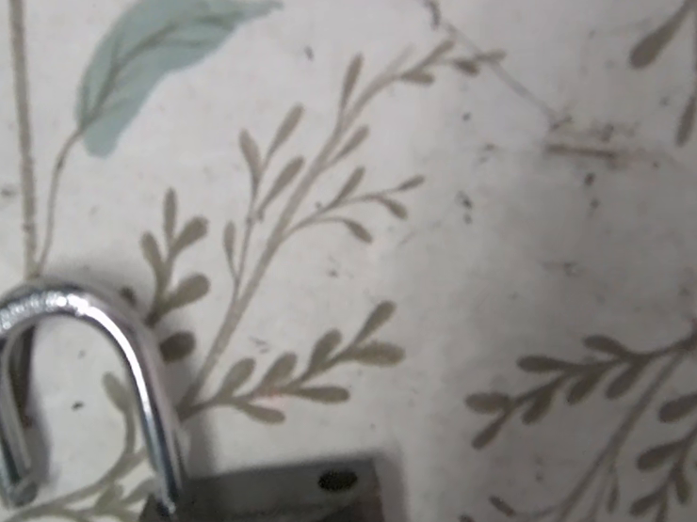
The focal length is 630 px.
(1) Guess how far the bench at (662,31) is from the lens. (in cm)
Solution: 8 cm
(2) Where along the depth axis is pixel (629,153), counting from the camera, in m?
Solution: 0.08 m
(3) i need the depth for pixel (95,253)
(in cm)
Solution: 8 cm
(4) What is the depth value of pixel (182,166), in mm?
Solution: 79 mm
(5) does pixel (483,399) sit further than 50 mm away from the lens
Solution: yes
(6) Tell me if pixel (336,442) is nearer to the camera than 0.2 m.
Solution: yes
